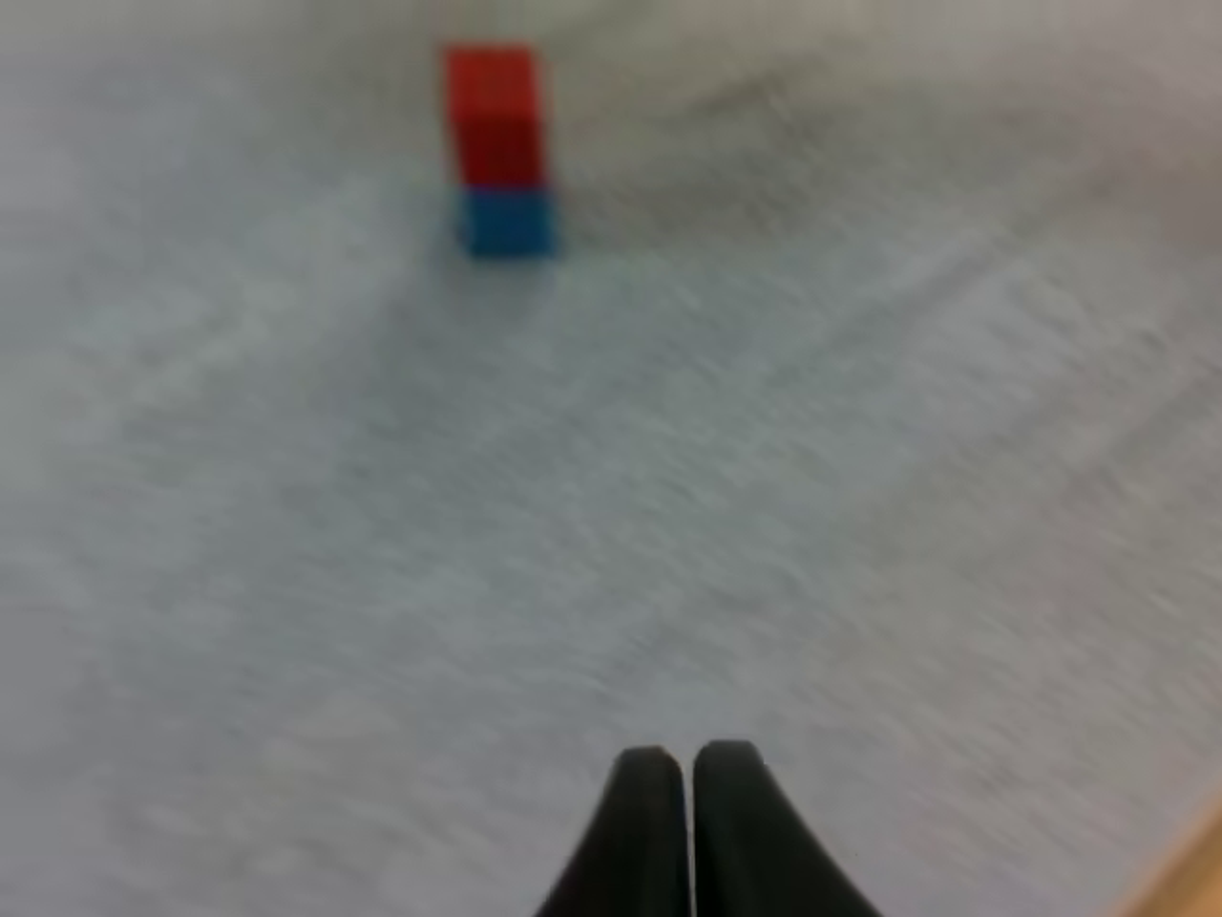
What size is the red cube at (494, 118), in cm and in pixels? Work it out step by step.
Actual size: about 5.7 cm
Endpoints: (491, 47), (498, 188)
Size in the image = sqrt((498 - 491)^2 + (188 - 47)^2) = 141 px
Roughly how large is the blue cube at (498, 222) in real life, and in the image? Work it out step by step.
Actual size: about 4.0 cm
Endpoints: (461, 222), (552, 222)
Size in the image = 552 - 461 = 91 px
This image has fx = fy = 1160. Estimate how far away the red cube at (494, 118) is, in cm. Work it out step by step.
Distance = focal length * actual size / size in the image = 1160 * 5.7 / 141 = 46.9 cm
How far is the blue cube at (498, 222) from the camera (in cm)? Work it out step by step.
Distance = focal length * actual size / size in the image = 1160 * 4.0 / 91 = 51.0 cm
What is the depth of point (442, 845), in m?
0.394
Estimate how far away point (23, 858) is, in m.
0.391
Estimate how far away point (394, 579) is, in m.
0.446
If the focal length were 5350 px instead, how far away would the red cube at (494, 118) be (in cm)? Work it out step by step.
Distance = focal length * actual size / size in the image = 5350 * 5.7 / 141 = 216.3 cm
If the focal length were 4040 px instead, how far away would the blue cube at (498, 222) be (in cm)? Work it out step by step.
Distance = focal length * actual size / size in the image = 4040 * 4.0 / 91 = 177.6 cm
